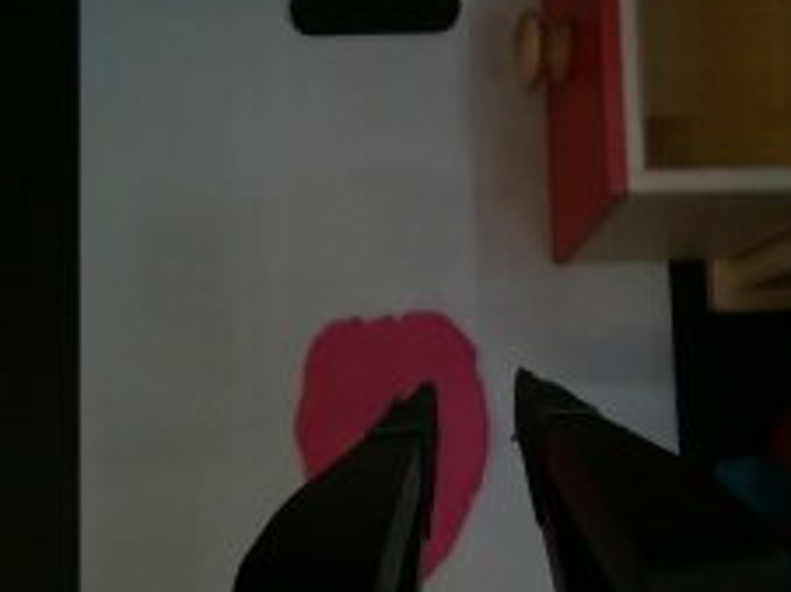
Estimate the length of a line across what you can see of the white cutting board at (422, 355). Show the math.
Real span ~ 30.7 cm
Endpoints: (82, 355), (670, 355)
Apparent span = 670 - 82 = 588 px
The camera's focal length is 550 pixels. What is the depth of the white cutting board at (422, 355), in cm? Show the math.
Depth = focal length * real span / apparent span = 550 * 30.7 / 588 = 28.7 cm
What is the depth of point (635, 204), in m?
0.205
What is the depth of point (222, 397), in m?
0.280
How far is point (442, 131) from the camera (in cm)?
29.7
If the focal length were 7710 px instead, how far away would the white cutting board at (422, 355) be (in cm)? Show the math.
Depth = focal length * real span / apparent span = 7710 * 30.7 / 588 = 402.5 cm
